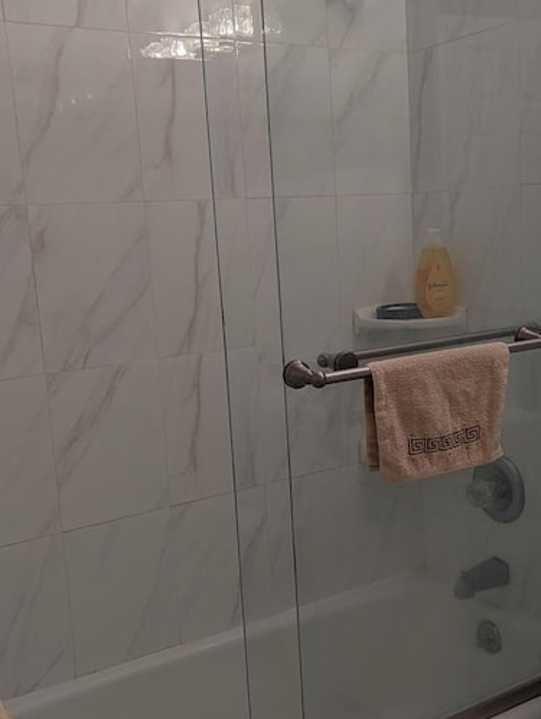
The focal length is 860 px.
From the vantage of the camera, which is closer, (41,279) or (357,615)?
(357,615)

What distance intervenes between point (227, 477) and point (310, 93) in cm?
107

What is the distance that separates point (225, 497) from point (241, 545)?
0.63 meters

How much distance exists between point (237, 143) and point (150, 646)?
1.24 metres

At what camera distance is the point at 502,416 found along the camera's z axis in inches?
66.9

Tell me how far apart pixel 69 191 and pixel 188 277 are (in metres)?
0.34

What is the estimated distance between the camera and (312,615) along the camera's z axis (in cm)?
157

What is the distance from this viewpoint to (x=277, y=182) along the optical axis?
4.74 ft

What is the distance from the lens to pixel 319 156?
1.47 m

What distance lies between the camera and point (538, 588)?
1.86 meters

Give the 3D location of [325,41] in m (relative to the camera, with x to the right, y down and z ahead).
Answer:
(0.09, -0.54, 1.45)

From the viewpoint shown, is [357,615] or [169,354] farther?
[169,354]

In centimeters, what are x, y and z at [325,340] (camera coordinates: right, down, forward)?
(10, -3, 151)

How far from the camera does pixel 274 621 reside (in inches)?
61.4

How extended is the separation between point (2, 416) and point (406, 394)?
0.93 metres

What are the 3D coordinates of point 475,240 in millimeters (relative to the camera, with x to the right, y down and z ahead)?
(404, -234, 1665)

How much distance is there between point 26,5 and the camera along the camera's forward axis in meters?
1.85

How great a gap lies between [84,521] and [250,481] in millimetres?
668

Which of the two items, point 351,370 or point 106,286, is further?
point 106,286

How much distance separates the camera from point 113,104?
6.41 ft

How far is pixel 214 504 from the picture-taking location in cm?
218
